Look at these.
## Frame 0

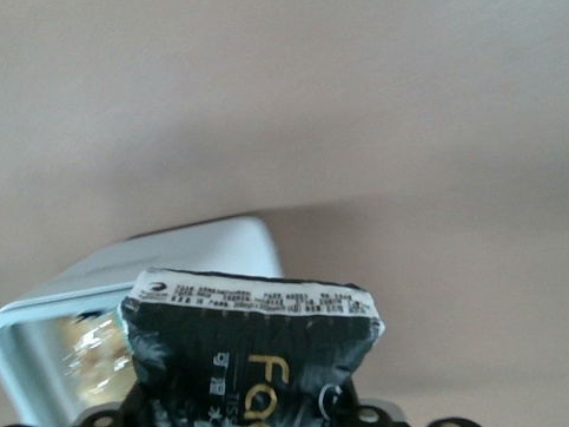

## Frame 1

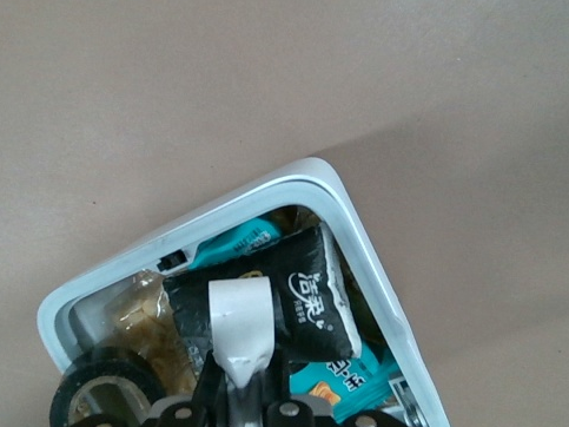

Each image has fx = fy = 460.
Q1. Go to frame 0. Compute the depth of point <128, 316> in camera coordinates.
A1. Approximately 11.1 cm

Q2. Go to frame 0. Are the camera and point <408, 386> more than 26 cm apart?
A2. Yep

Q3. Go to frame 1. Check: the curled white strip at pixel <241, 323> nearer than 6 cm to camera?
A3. Nope

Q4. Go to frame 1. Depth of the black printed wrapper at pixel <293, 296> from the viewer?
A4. Approximately 17.2 cm

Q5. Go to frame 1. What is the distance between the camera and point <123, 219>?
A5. Approximately 30.9 cm

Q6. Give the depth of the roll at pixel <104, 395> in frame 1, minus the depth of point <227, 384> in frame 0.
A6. 8.3 cm

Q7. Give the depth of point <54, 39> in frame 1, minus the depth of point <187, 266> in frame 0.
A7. 4.7 cm

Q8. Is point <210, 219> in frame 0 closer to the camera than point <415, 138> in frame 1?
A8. Nope

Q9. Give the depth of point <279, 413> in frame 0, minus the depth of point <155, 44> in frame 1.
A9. -17.1 cm

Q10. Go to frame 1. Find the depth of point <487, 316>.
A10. Approximately 29.8 cm

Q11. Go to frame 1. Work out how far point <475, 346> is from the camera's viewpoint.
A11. Approximately 30.3 cm

